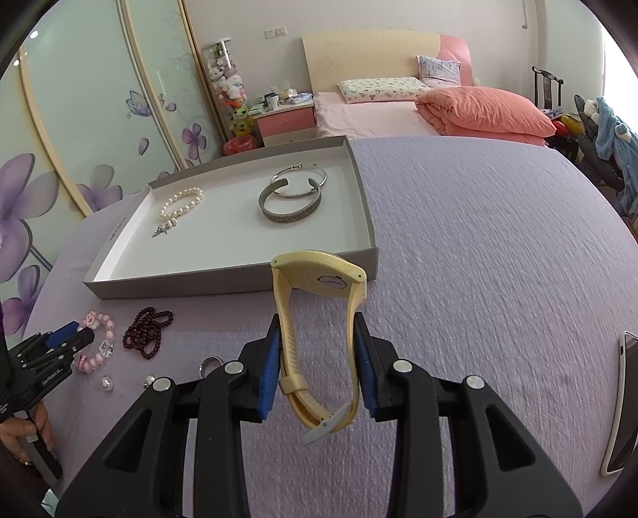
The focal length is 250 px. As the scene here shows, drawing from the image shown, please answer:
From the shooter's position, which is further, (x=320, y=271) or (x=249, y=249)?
(x=249, y=249)

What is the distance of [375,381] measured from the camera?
0.069 meters

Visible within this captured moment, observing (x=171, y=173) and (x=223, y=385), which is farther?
(x=171, y=173)

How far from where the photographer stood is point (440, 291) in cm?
16.5

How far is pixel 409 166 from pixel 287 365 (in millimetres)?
275

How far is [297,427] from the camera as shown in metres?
0.122

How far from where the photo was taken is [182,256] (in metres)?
0.234

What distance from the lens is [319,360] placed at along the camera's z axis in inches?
5.86

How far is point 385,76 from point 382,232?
6.858 ft

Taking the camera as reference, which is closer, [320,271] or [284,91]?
[320,271]

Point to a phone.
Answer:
[622,398]

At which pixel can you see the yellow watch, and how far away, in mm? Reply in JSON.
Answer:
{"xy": [319, 330], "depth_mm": 162}

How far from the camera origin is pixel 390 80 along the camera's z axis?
1480mm

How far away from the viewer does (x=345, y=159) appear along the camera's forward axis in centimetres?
29.0

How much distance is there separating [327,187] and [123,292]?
9.90 inches

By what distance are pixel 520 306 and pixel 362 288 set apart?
14.2cm

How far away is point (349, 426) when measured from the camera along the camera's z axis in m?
0.118

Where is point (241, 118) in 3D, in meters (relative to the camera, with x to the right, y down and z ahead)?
(-0.624, -1.150, 1.714)

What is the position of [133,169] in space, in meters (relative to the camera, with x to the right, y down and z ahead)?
(-0.930, -0.450, 0.921)
